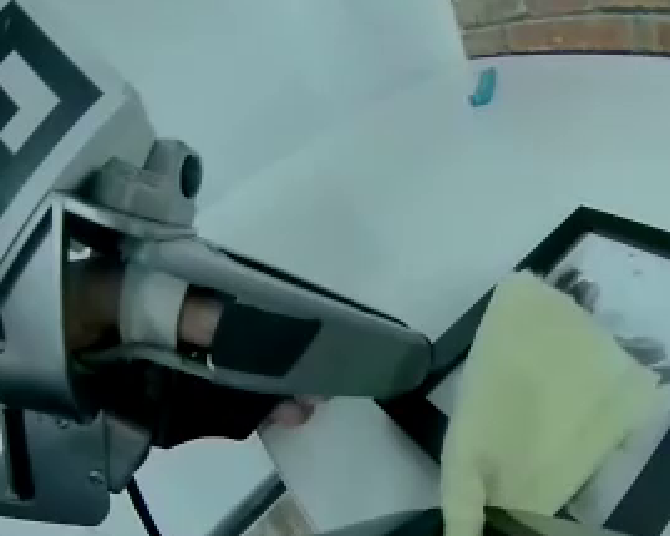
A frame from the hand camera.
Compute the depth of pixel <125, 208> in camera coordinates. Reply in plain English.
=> The range from the camera to pixel <125, 208> is 11.7 centimetres.
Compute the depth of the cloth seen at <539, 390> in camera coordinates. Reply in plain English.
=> The range from the camera to the cloth seen at <539, 390> is 10.3 centimetres.
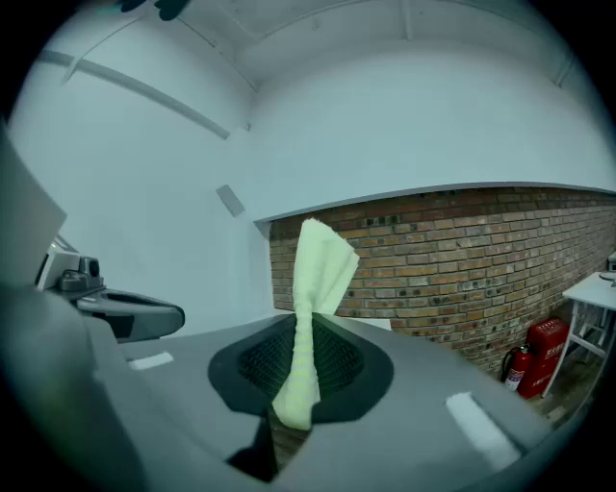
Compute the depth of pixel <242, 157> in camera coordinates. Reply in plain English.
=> The range from the camera to pixel <242, 157> is 93.5 centimetres.
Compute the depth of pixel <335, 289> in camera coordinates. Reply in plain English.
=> The range from the camera to pixel <335, 289> is 12.2 centimetres.
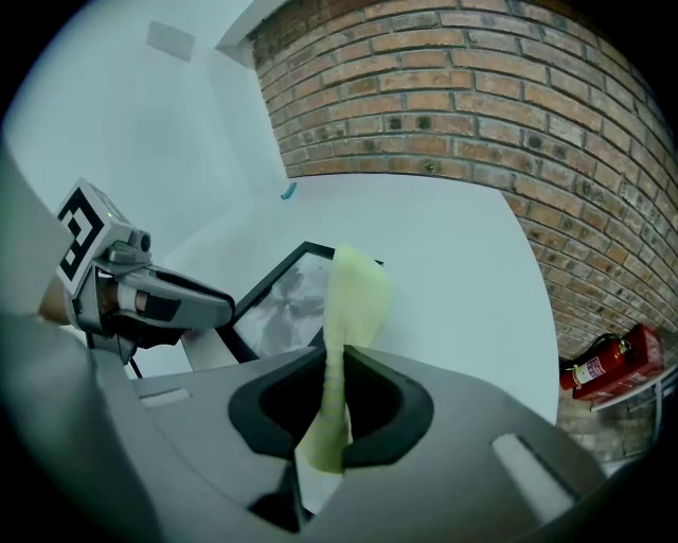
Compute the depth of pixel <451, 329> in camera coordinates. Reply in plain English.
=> The range from the camera to pixel <451, 329> is 10.9 centimetres.
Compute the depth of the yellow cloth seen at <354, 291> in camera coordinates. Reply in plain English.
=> The range from the camera to the yellow cloth seen at <354, 291> is 12.5 centimetres.
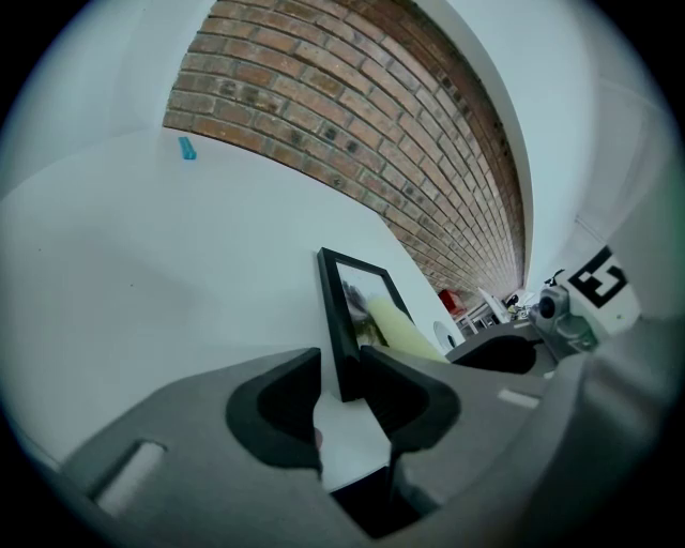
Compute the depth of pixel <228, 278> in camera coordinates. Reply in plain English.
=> The range from the camera to pixel <228, 278> is 10.8 centimetres.
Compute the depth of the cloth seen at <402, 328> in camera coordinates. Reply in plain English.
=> The range from the camera to the cloth seen at <402, 328> is 11.5 centimetres.
